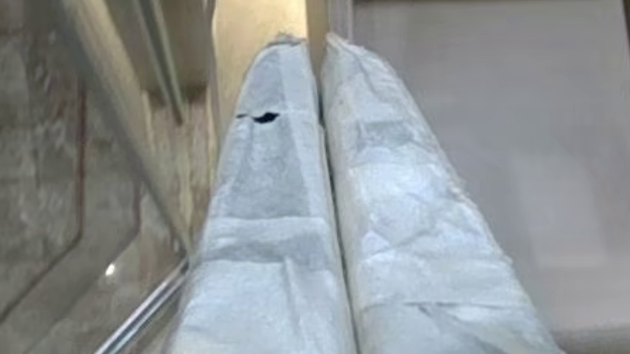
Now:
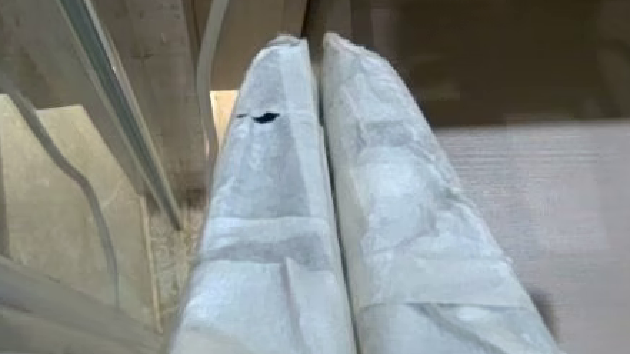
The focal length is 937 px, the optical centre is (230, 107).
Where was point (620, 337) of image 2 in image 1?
[603, 196]
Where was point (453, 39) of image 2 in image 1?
out of view
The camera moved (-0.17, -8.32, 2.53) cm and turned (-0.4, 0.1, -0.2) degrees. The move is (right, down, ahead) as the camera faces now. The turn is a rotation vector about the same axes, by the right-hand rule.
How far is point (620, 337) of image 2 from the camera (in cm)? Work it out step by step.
In image 1: (603, 196)
Lens distortion: small
Without the rotation = (603, 196) rotated by (0.4, -0.1, 0.2) degrees = (601, 191)
Shift in y = 191 - 337 = -146 px
Pixels from centre = 191 - 107 = 84 px
Depth = (focal length * move down - pixels from centre * move ahead) / shift = (937 * (-8.32) - 84 * 2.53) / (-146) = (-7795.84 - 212.52) / (-146) = -8008.36 / (-146) = 54.9 cm
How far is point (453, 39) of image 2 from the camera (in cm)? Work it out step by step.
In image 1: out of view, so can't triangulate
Depth by eye ~ 57.4 cm
